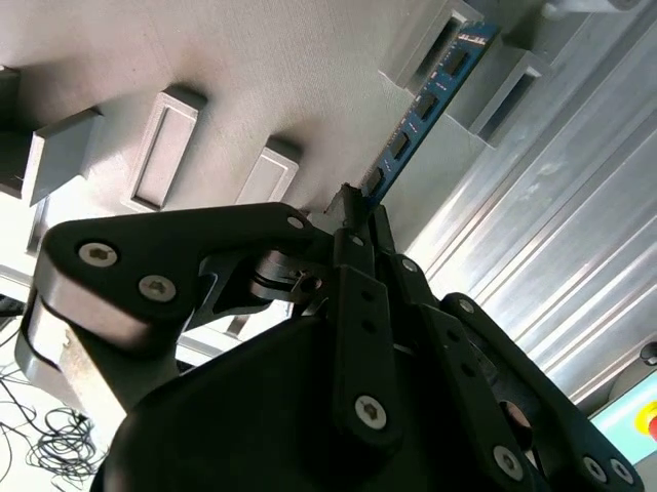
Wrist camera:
**Question:** I'd like the distance from the camera to the slotted grey block at (411, 46). Use centimeters.
**Answer:** 15.5 centimetres

**Question:** How far off is the spot at (554, 250) from whoever took this picture, in centimeters?
**Answer:** 22.6 centimetres

**Question:** Looking at this photo, would you say the spot at (404, 27) is nearer to the camera than the spot at (550, 440)? Answer yes or no.
**Answer:** No

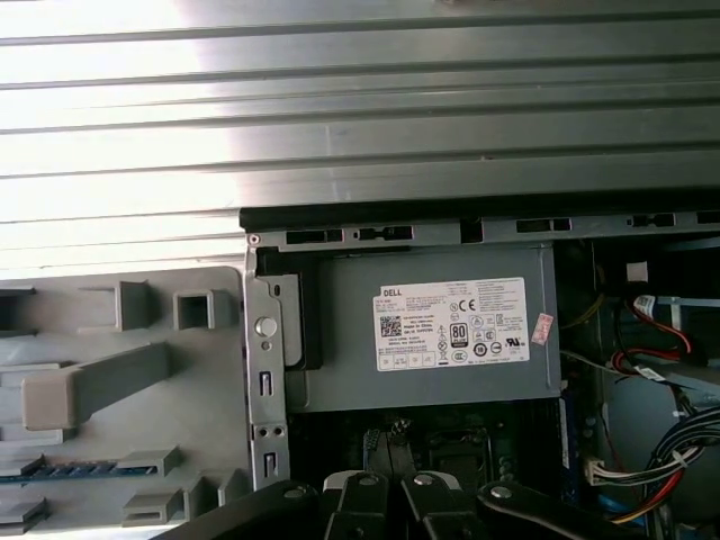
**Question:** I'd like the distance from the camera to the grey fixture at (170, 417). Use centimeters.
**Answer:** 36.8 centimetres

**Question:** How far off is the spot at (48, 241) from whoever took this picture, in centimeters?
**Answer:** 37.8 centimetres

**Question:** Looking at this photo, would you say the spot at (255, 474) is nearer to the camera than the spot at (359, 161)? Answer yes or no.
**Answer:** Yes

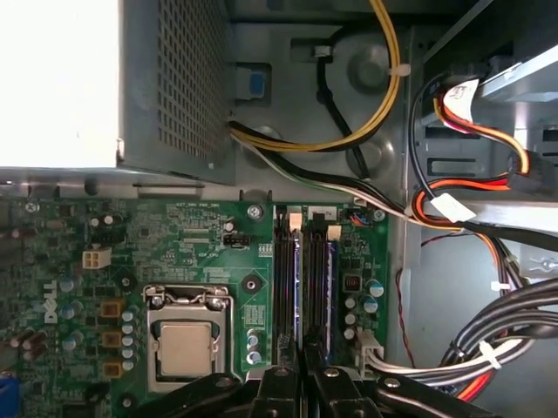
**Question:** I'd like the distance from the camera to the CPU socket at (185, 344). Use centimeters.
**Answer:** 20.1 centimetres

**Question:** How far off is the spot at (342, 211) from whoever took this picture, in centimeters?
**Answer:** 20.1 centimetres

**Question:** Looking at this photo, would you say the spot at (355, 384) is nearer to the camera than the spot at (261, 332)? Answer yes or no.
**Answer:** Yes

